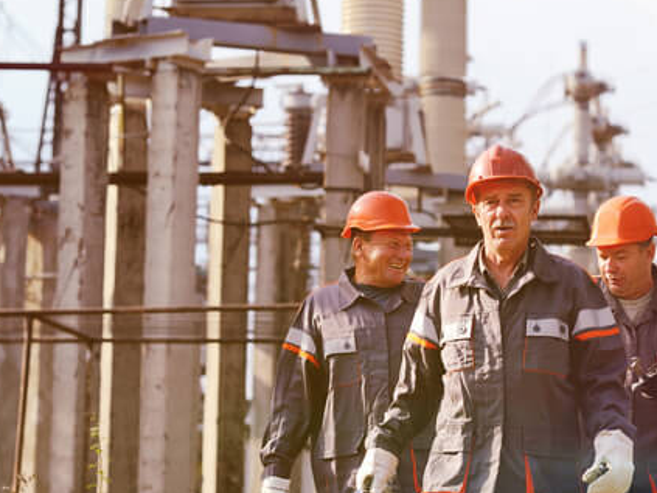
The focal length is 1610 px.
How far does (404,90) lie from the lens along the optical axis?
20.2 meters

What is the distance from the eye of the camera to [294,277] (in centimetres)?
2476

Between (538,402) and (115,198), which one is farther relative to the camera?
(115,198)

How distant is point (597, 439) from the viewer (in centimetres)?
519

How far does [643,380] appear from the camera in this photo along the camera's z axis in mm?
6459

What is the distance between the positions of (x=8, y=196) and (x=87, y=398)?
1103 centimetres

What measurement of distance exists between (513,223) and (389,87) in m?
11.1

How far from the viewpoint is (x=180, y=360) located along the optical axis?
14200mm

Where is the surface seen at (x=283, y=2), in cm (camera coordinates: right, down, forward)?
(-42, -227, 1502)

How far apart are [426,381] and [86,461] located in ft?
25.7

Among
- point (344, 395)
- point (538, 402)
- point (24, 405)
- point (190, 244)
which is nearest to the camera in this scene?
point (538, 402)

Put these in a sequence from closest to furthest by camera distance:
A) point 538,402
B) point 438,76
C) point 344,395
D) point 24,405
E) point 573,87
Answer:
1. point 538,402
2. point 344,395
3. point 24,405
4. point 438,76
5. point 573,87

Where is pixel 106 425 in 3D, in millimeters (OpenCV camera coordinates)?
(-2229, 1793, 16145)

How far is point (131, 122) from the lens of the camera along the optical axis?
18357 millimetres

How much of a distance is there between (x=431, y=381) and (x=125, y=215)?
12.8m

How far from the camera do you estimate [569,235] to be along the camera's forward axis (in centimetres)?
1827

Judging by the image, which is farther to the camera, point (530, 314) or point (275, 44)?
point (275, 44)

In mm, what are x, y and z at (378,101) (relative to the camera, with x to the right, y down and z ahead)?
(512, -1487, 16585)

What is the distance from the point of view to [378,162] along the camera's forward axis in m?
16.8

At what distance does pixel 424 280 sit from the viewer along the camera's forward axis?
7380 mm

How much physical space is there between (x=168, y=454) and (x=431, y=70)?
10521 millimetres

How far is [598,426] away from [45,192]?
695 inches

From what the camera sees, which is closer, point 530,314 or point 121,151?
point 530,314
